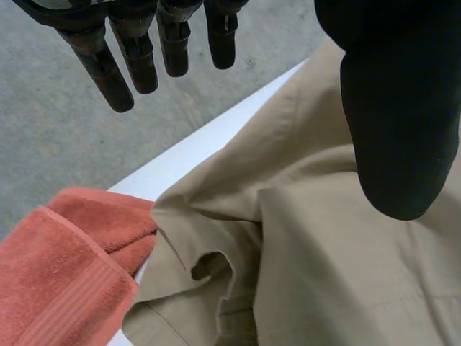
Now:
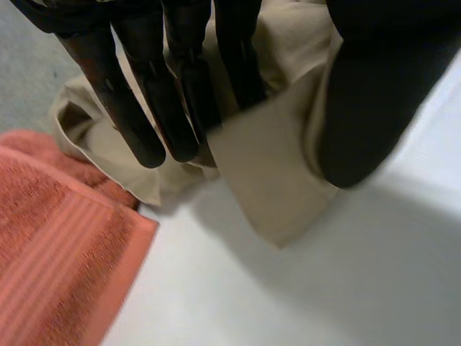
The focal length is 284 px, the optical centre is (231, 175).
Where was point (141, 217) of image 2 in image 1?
[135, 283]
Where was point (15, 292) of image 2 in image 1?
[50, 318]
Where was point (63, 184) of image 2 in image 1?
[94, 251]
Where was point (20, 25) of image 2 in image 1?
[89, 104]
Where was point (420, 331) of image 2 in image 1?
out of view
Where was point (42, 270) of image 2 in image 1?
[68, 308]
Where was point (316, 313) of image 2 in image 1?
out of view
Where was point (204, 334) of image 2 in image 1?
out of view
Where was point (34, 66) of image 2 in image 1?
[88, 132]
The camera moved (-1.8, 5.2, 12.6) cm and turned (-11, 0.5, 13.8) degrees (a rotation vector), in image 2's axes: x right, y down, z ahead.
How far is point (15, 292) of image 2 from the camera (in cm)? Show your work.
Same point in image 1: (50, 318)
Lens distortion: small
With the camera's turn undone = (50, 318) rotated by (11, -0.5, -13.8) degrees = (92, 291)
Parallax in x = 92 - 15 = 77 px
Pixels from centre = 92 - 231 = -139 px
Depth = (focal length * move right - pixels from centre * move ahead) / parallax = (284 * (-1.8) - (-139) * 12.6) / 77 = (-511.2 - (-1751.4)) / 77 = 1240.2 / 77 = 16.1 cm
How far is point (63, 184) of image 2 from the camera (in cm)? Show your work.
Same point in image 1: (94, 251)
Lens distortion: small
With the camera's turn undone = (94, 251) rotated by (11, -0.5, -13.8) degrees = (112, 225)
Parallax in x = 112 - 63 = 49 px
Pixels from centre = 112 - 231 = -119 px
Depth = (focal length * move right - pixels from centre * move ahead) / parallax = (284 * (-1.8) - (-119) * 12.6) / 49 = (-511.2 - (-1499.4)) / 49 = 988.2 / 49 = 20.2 cm
